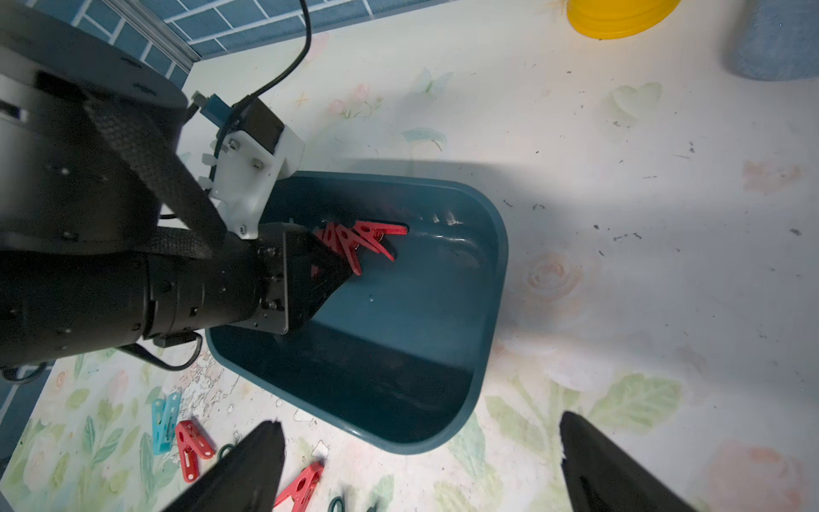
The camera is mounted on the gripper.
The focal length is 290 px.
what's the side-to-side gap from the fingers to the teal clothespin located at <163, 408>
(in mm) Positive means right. -288
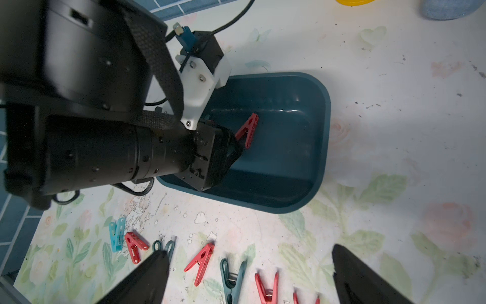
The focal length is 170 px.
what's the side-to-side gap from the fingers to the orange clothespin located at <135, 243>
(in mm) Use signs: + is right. -196
